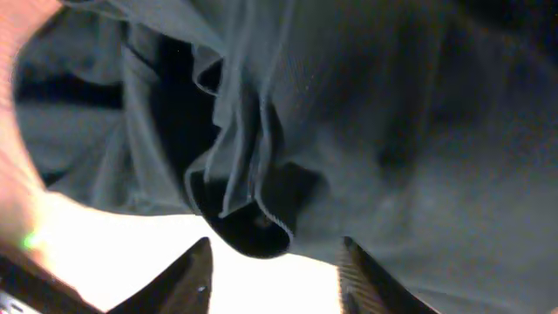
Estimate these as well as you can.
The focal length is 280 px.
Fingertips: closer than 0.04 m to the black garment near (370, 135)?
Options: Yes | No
No
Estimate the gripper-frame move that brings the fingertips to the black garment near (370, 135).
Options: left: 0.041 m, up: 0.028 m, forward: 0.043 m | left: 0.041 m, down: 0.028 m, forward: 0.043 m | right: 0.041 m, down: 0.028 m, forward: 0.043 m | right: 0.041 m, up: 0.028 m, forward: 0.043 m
right: 0.041 m, up: 0.028 m, forward: 0.043 m
